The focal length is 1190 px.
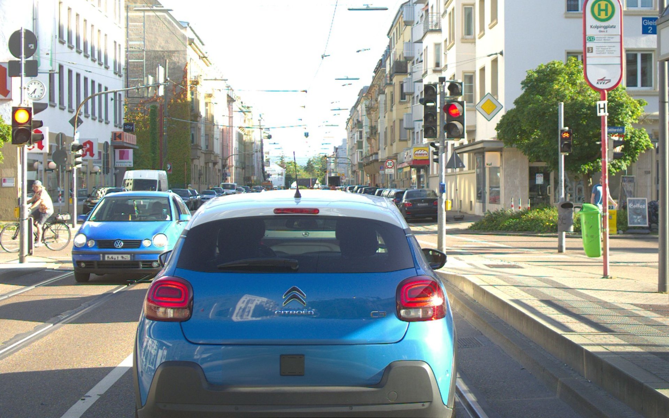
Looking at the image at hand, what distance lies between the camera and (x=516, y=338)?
10975mm

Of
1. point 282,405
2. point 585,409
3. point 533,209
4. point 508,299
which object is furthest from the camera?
point 533,209

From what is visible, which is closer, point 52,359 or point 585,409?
point 585,409

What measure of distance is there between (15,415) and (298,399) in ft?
9.48

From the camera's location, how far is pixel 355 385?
5839 millimetres

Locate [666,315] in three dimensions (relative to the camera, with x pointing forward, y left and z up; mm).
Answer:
(11572, -3235, -1070)

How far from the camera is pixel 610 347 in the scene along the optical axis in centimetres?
884

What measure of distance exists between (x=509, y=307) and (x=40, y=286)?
345 inches

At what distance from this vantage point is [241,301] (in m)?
5.94

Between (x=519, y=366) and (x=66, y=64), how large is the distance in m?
44.4

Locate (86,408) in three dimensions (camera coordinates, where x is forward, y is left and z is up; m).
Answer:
(8.12, 1.67, -1.38)

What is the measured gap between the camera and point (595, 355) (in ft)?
27.9

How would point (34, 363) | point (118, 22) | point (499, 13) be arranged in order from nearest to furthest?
point (34, 363) → point (499, 13) → point (118, 22)

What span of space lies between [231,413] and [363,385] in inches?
25.9

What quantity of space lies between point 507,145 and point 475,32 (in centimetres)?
1133

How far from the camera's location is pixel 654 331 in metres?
10.2

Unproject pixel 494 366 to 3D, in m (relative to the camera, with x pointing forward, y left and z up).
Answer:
(10.22, -1.39, -1.37)

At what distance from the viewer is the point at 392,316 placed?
5941 mm

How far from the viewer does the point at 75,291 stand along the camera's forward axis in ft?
57.2

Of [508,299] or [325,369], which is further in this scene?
[508,299]

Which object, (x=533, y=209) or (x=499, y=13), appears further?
(x=499, y=13)

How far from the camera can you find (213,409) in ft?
19.1

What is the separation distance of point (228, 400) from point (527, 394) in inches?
140
